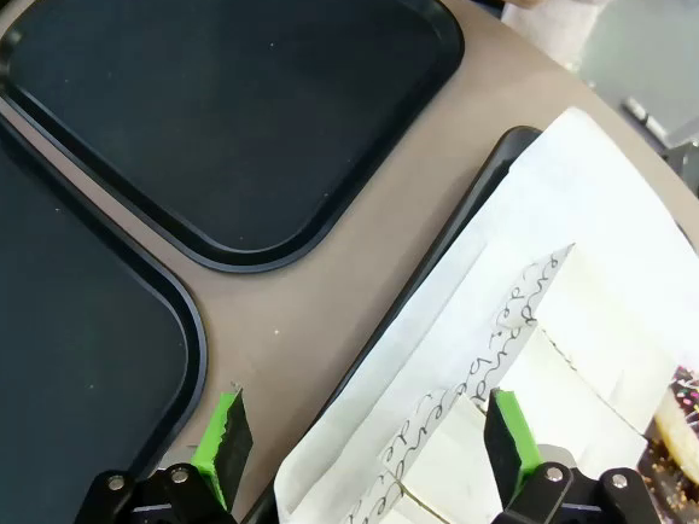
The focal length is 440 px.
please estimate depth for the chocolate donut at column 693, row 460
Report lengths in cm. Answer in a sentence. The chocolate donut at column 693, row 460 is at a depth of 20.8 centimeters.
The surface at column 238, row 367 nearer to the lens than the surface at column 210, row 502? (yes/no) no
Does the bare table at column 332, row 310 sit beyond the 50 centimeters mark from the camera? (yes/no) no
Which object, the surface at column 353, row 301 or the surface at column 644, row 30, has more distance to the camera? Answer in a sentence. Of the pair the surface at column 353, row 301 and the surface at column 644, row 30, the one farther out is the surface at column 644, row 30.
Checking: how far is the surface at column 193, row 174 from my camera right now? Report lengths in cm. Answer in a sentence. From the viewpoint of this photo, the surface at column 193, row 174 is 23.9 centimeters away.
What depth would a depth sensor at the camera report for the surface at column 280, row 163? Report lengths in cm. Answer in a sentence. The z-distance from the camera to the surface at column 280, row 163 is 24.5 centimeters.
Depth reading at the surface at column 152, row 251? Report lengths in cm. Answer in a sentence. As far as I can tell, the surface at column 152, row 251 is 22.8 centimeters from the camera.
